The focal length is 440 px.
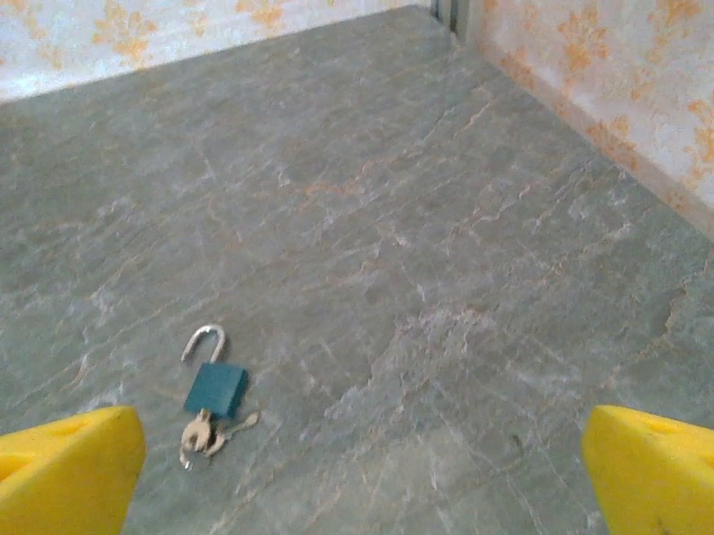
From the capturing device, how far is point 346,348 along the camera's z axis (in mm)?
231

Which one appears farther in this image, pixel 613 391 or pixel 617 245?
pixel 617 245

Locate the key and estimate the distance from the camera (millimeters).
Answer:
[201,433], 202 millimeters

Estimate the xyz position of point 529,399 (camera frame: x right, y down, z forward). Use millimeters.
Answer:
(80, 65, 207)

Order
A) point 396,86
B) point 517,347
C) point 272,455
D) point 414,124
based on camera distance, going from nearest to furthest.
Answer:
point 272,455 → point 517,347 → point 414,124 → point 396,86

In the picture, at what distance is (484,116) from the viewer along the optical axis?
354 mm

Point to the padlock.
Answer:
(215, 389)

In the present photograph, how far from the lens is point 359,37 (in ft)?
1.517

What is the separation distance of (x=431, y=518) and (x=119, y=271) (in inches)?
9.11

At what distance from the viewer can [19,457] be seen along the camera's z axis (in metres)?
0.071

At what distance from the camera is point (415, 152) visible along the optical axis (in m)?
0.331

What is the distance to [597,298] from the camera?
0.784 ft

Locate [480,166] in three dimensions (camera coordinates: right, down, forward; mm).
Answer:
(86, -70, 315)

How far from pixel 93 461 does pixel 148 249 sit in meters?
0.234

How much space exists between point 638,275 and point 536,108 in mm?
175

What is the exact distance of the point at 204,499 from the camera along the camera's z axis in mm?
189

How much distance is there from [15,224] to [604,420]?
0.381 metres

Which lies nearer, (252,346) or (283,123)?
(252,346)

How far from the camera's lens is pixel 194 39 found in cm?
45.4
